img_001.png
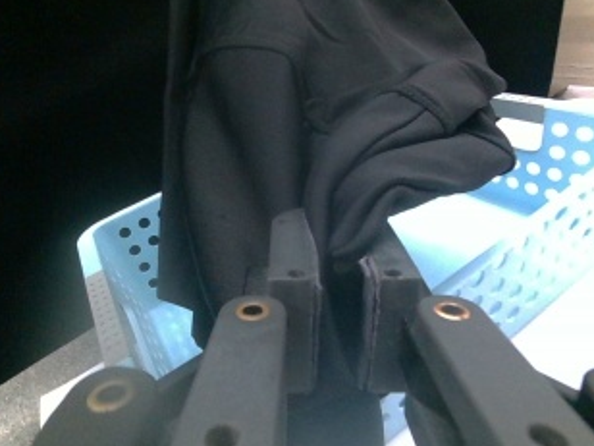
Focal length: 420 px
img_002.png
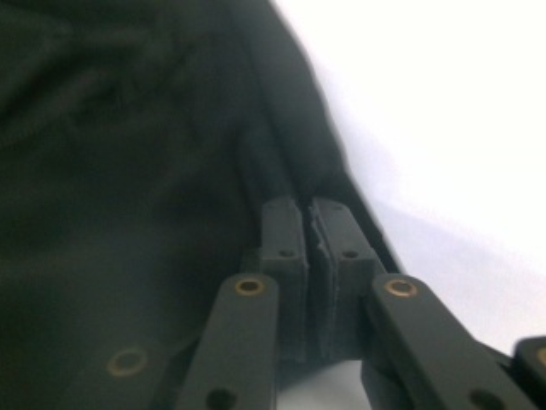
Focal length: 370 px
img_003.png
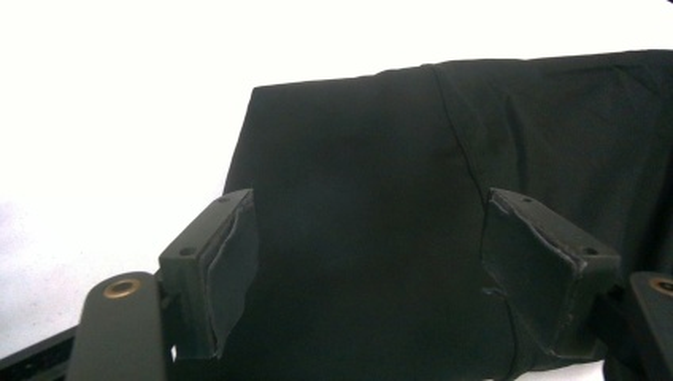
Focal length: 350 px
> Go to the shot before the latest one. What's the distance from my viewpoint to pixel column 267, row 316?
0.063 metres
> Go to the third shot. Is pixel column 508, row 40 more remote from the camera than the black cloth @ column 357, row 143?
yes
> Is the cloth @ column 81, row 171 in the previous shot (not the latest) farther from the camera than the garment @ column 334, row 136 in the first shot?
yes
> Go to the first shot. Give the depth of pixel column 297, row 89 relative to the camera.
0.125 metres
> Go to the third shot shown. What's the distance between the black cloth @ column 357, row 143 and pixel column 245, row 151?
0.062 metres
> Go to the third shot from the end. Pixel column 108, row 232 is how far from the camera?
0.297 metres
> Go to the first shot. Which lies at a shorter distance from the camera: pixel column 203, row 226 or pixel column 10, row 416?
pixel column 203, row 226
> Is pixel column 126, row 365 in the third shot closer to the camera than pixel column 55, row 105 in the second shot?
yes
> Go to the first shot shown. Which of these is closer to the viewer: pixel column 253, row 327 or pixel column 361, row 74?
pixel column 253, row 327
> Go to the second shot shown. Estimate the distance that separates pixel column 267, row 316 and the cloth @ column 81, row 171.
0.114 metres
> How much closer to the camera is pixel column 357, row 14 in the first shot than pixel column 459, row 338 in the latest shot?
0.021 metres
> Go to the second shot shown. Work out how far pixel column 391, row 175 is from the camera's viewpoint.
0.150 metres
